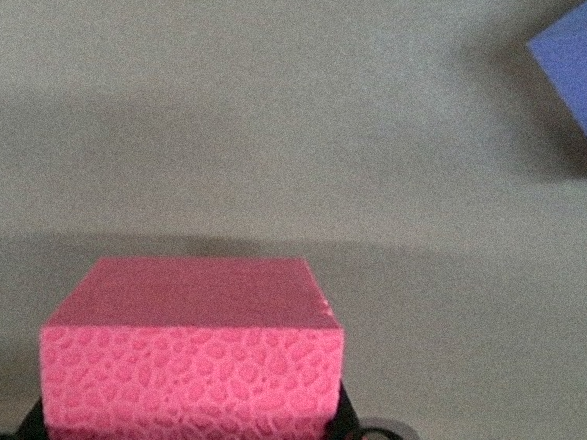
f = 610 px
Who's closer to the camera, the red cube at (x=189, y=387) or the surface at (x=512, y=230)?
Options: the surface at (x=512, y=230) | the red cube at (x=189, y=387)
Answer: the red cube at (x=189, y=387)
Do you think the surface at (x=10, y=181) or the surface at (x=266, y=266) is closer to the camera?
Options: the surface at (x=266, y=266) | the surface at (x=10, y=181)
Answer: the surface at (x=266, y=266)
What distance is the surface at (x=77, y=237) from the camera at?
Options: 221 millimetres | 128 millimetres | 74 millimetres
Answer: 221 millimetres
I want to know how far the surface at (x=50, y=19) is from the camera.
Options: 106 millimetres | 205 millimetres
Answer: 205 millimetres
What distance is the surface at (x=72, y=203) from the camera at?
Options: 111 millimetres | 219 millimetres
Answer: 219 millimetres
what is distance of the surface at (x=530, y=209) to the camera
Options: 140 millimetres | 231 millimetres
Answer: 231 millimetres
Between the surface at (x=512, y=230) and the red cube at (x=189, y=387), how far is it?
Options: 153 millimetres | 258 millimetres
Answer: 153 millimetres
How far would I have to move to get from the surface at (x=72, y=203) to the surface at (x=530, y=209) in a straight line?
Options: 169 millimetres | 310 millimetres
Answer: 169 millimetres
